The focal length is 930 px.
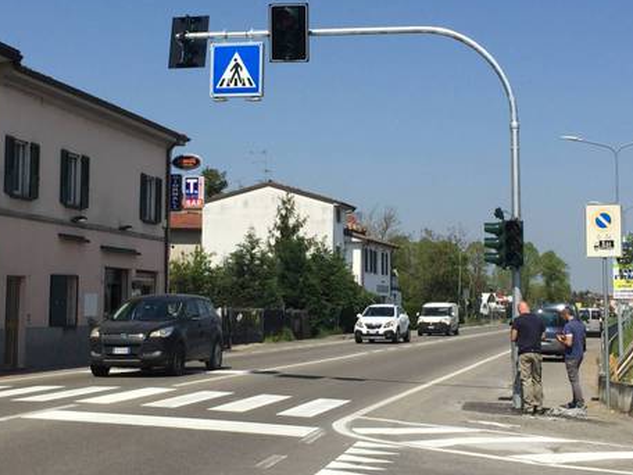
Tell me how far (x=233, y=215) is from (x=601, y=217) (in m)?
53.2

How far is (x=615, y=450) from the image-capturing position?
11.3 meters

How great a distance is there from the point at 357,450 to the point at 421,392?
8.30m

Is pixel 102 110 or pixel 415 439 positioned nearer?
pixel 415 439

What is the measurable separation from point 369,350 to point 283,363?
30.3 feet

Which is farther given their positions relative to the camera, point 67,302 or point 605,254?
point 67,302

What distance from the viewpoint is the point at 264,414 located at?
13524 millimetres

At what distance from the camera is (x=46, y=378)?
1946 centimetres

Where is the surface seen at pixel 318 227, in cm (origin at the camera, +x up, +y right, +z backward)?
(75, 15, -6732)

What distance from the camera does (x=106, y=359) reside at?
19.2 meters

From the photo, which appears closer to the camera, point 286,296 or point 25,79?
point 25,79

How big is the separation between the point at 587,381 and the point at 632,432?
403 inches

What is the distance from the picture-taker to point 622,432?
43.8 feet

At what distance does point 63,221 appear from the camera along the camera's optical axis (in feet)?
87.6

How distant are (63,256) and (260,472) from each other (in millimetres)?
19184

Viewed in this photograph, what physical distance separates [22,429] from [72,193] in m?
17.3

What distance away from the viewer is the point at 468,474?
9.18 m

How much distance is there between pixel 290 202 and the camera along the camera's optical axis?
53.8 m

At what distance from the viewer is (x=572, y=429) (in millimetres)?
13372

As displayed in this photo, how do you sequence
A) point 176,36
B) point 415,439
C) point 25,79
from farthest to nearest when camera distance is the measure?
point 25,79
point 176,36
point 415,439

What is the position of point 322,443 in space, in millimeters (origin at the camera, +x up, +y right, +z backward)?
(-2407, 73, -10865)

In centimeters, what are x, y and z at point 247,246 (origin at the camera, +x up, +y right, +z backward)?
(-47, -359, -4864)

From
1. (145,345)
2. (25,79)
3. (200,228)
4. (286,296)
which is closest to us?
(145,345)
